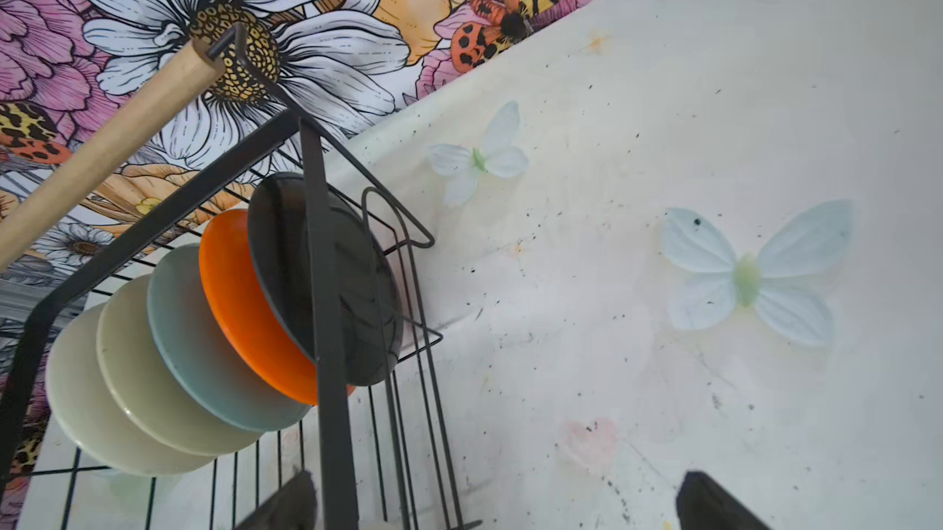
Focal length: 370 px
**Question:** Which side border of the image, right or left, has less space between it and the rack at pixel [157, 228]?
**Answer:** left

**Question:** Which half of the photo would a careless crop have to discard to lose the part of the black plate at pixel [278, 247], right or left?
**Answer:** left

